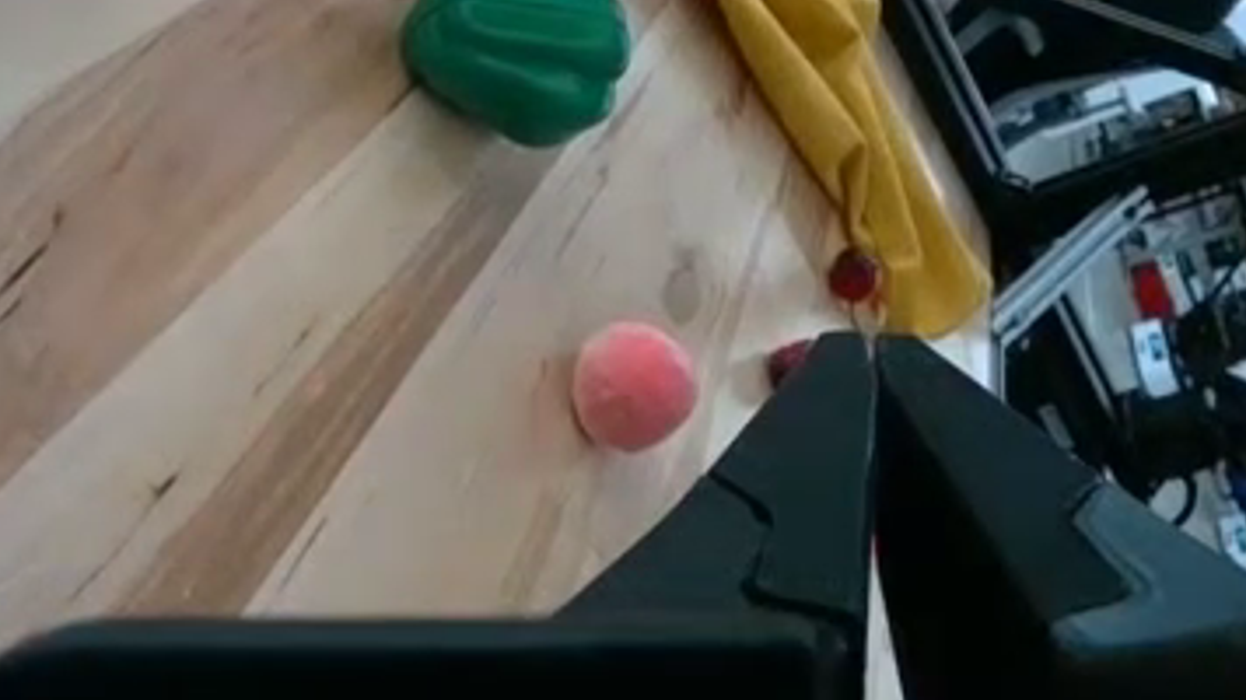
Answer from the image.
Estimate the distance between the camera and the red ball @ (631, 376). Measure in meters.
0.302 meters

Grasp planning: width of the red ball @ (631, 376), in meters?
0.032 meters

